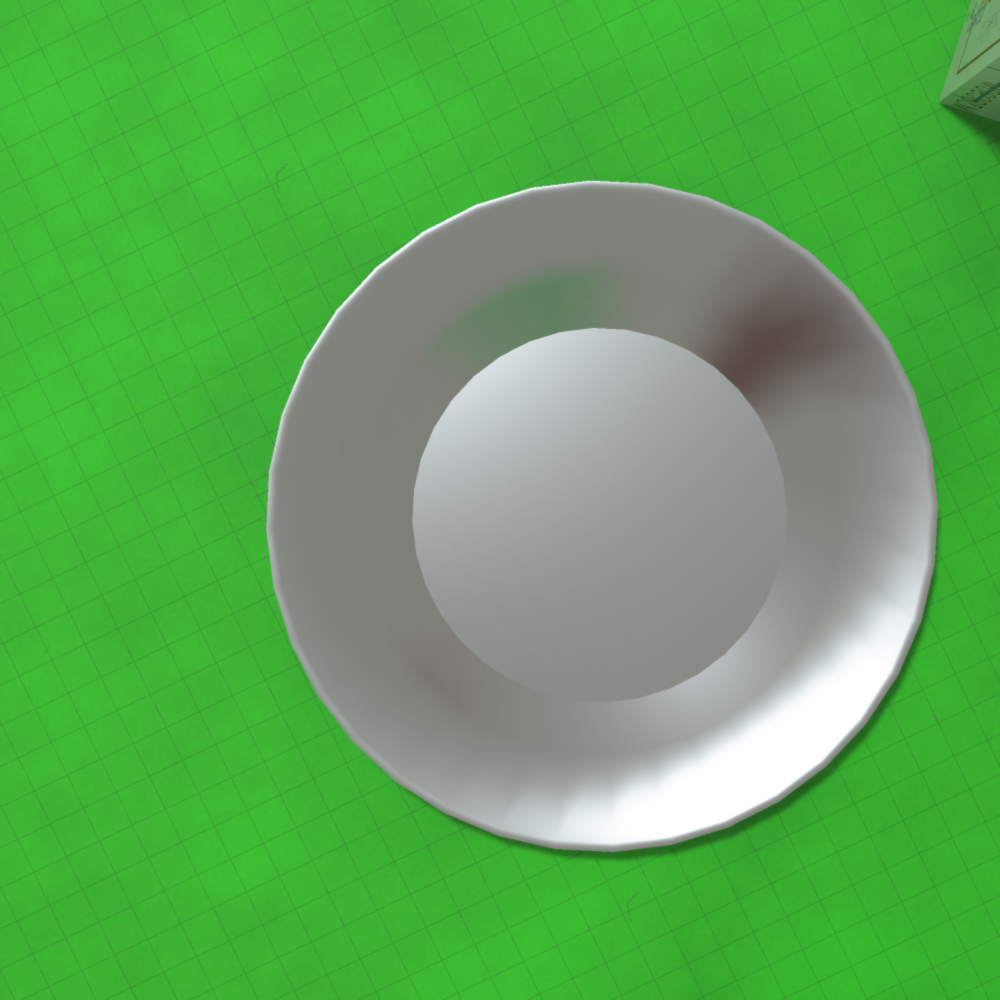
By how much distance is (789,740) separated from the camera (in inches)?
28.84

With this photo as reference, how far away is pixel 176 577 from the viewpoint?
2.457ft

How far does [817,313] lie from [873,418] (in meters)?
0.038

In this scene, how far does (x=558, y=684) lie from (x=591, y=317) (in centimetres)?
11.9

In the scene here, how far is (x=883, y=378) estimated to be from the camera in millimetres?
726

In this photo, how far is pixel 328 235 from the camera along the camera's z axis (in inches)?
29.36

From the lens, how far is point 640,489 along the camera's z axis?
74.4cm

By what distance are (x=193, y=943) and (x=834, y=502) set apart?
0.830 ft

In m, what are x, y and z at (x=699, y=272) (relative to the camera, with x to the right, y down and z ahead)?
(0.063, -0.072, 0.732)

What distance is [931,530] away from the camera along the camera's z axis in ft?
2.382

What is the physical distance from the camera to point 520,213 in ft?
2.378

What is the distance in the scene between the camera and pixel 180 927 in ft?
2.469

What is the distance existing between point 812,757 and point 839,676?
27mm

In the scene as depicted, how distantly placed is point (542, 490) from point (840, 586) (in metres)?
0.100

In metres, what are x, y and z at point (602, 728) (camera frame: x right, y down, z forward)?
(0.033, 0.074, 0.743)

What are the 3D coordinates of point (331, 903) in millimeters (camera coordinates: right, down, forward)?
(-55, 132, 752)

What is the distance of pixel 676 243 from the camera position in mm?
729

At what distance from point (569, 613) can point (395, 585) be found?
0.187ft
